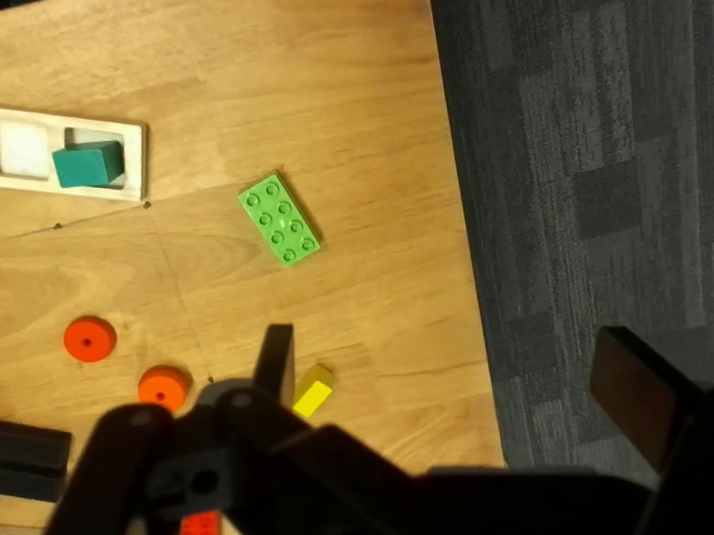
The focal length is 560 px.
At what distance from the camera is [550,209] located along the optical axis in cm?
127.8

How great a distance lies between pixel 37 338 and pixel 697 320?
1475 mm

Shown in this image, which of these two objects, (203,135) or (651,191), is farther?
(651,191)

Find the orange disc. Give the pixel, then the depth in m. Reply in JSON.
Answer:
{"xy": [162, 384], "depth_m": 0.437}

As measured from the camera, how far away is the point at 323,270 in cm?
44.0

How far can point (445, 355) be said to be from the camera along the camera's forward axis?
47.3 cm

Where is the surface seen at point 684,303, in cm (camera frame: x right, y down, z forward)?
(80.1, 8.7, 140.0)

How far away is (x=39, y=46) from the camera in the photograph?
368 millimetres

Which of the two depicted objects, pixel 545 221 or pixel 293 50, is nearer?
pixel 293 50

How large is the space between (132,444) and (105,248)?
0.36 meters

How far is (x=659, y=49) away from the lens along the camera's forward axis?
3.868 feet

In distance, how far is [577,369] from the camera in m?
1.44

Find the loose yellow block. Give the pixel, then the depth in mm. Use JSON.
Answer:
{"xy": [314, 391], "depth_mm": 443}

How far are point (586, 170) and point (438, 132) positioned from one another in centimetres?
96.7

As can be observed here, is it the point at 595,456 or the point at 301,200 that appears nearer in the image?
the point at 301,200

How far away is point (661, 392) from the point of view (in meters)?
0.13

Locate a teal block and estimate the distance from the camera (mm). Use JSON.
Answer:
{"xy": [86, 166], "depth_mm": 361}

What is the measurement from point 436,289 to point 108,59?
29.0cm

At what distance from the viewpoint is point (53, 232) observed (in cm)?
41.2

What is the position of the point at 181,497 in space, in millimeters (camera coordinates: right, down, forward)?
(-35, 46, 110)
